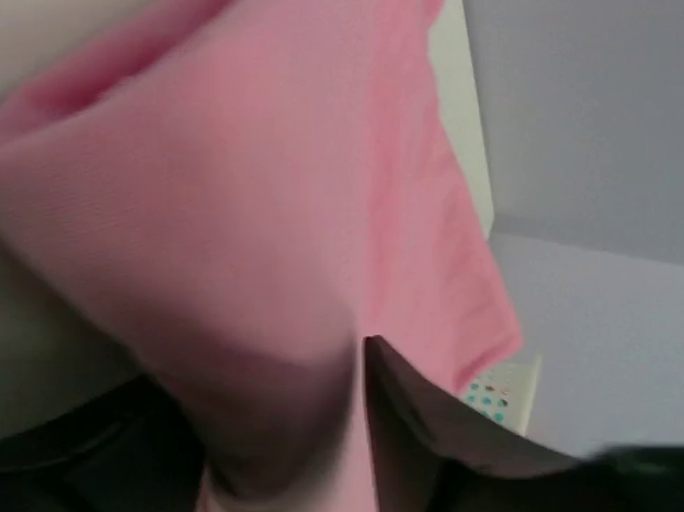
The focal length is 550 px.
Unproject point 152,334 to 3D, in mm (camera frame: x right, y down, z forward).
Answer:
(-37, 15, 105)

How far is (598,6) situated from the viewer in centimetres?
32.2

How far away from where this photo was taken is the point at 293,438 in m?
0.133

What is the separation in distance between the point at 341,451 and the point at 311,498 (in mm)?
15

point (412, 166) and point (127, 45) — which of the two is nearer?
point (127, 45)

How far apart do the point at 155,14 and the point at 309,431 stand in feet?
0.329

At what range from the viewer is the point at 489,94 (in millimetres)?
432

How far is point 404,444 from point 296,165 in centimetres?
6.8

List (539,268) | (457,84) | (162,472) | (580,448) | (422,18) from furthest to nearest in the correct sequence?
(539,268) → (580,448) → (457,84) → (422,18) → (162,472)

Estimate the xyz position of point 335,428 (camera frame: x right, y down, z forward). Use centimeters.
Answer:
(-0.2, 4.6, 14.4)

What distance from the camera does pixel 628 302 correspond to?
64.9 centimetres

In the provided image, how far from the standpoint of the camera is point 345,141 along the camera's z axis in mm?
152

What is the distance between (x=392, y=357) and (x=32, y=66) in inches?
3.63

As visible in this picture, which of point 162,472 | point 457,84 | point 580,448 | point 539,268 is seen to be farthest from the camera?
point 539,268

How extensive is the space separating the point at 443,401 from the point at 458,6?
0.304m

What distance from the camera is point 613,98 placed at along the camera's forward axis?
39.4 centimetres

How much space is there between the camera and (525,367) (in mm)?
460

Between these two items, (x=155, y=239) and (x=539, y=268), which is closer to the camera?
(x=155, y=239)

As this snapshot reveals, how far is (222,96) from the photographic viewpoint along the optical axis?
0.341 ft

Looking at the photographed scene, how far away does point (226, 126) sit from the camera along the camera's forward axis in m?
0.105

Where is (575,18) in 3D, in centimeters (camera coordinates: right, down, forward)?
(13.7, -14.0, 33.5)

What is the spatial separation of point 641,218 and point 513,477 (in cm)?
58.4
